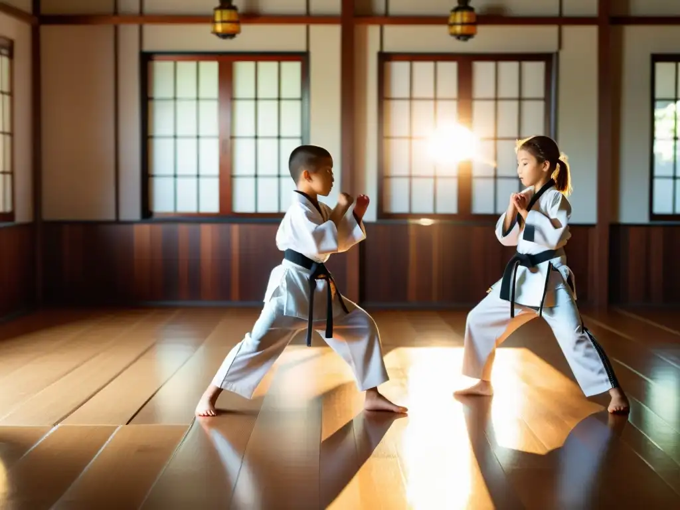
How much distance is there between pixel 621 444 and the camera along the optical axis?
296 cm

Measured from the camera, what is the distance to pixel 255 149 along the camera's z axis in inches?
266

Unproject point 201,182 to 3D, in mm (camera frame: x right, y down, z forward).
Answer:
(-1106, -581, 6805)

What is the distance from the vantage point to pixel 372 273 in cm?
675

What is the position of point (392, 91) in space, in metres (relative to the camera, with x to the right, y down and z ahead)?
(0.42, -1.30, 6.77)

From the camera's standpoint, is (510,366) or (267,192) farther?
(267,192)

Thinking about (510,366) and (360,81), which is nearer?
(510,366)

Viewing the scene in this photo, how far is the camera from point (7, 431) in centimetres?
309

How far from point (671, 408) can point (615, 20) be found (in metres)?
4.15

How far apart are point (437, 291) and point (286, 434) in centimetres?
382

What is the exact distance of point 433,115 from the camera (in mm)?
6773

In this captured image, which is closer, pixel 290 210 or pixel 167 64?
pixel 290 210

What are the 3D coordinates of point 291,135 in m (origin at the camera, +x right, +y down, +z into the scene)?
(-0.39, -0.95, 6.77)

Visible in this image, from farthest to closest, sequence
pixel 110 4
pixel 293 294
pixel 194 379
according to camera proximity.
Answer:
pixel 110 4, pixel 194 379, pixel 293 294

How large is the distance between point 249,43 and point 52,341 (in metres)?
2.88

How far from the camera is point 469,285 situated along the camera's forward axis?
6.74 m

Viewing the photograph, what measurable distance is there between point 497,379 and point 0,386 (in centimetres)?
228

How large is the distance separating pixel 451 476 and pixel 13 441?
1517 millimetres

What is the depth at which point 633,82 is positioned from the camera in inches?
266

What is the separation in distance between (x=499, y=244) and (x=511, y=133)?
909 mm

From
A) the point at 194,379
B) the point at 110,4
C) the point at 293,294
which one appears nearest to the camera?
the point at 293,294

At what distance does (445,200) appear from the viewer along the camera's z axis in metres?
6.82

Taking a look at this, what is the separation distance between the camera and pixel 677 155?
22.6 ft
